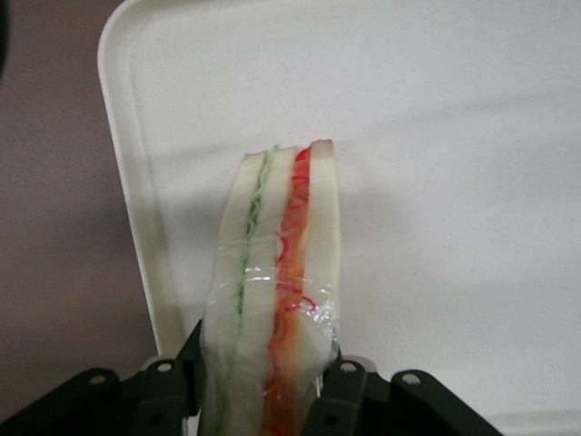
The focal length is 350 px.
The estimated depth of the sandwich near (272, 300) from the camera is 121 millimeters.
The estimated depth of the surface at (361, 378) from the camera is 109 millimeters.
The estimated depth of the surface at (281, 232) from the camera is 135 millimeters.
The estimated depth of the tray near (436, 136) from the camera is 178 millimeters.
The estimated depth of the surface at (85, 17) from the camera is 183 millimeters.
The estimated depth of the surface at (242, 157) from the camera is 186 millimeters.
